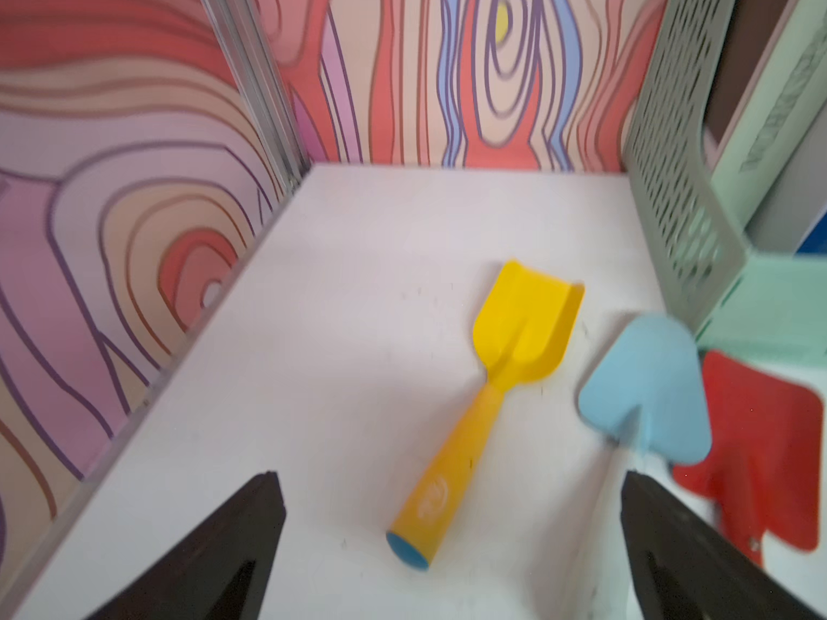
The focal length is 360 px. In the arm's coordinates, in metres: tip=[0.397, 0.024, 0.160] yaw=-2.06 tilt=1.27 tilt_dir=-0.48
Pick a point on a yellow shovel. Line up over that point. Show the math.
Yellow shovel: at (522, 330)
Where the gripper would land: (458, 589)
Offset right in the picture ≈ 0.052 m
Offset up in the picture ≈ 0.143 m
Picture right, in the arm's axes = (cos(yaw), sin(yaw)) = (cos(-2.06), sin(-2.06)) = (-0.470, -0.883)
Picture up, in the arm's axes = (-sin(yaw), cos(yaw)) = (0.883, -0.470)
Move = offset right · picture right + offset up · picture up = 0.052 · (-0.470, -0.883) + 0.143 · (0.883, -0.470) = (0.102, -0.113) m
Goal = tip + move = (0.397, 0.024) + (0.102, -0.113) = (0.499, -0.089) m
Length of the move = √(0.102² + (-0.113)²) = 0.152 m
Lined up already (within 0.02 m)? 0.152 ≥ 0.02, so no
